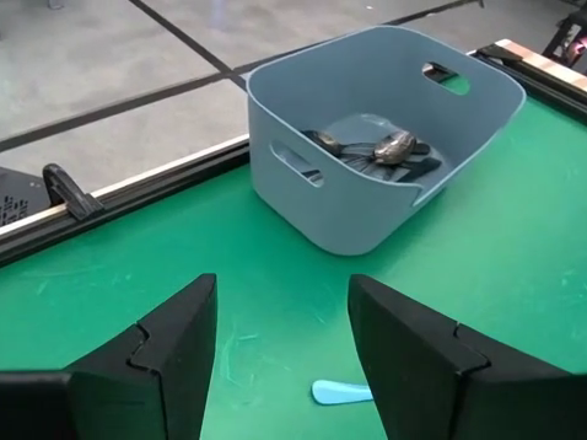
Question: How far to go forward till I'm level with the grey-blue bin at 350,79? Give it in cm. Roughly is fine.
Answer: The grey-blue bin at 350,79: 41 centimetres.

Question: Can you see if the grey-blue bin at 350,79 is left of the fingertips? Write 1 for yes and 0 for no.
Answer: 0

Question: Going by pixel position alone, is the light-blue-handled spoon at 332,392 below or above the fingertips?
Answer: The light-blue-handled spoon at 332,392 appears below the fingertips in the frame.

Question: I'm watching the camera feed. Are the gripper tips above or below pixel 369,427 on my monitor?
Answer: The gripper tips appear above pixel 369,427 in the image.

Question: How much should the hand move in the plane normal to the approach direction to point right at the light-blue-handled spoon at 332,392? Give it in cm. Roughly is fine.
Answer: Move the gripper 5 centimetres to the right and 16 centimetres down.

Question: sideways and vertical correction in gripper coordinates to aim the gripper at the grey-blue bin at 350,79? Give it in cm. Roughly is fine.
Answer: The alignment correction needed for the grey-blue bin at 350,79 in the gripper frame is 11 centimetres to the right and 5 centimetres up.

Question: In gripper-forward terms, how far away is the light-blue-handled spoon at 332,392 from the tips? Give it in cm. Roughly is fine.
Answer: 14 centimetres more.

